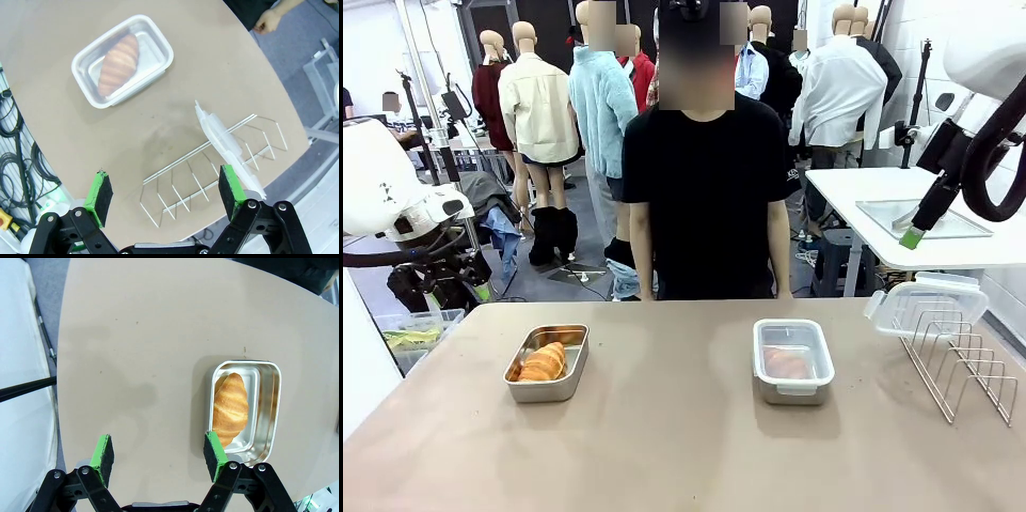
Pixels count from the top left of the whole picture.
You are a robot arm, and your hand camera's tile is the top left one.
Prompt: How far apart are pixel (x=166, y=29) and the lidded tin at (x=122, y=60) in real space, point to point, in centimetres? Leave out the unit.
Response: 12.9

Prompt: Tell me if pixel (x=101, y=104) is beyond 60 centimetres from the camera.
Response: Nope

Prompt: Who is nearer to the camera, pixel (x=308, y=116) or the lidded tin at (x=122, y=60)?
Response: lidded tin at (x=122, y=60)

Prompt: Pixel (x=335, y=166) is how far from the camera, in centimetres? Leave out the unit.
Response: 128.2

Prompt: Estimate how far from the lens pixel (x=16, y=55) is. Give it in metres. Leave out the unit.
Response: 0.395

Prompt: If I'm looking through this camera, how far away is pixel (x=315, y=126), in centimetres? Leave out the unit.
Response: 132.0

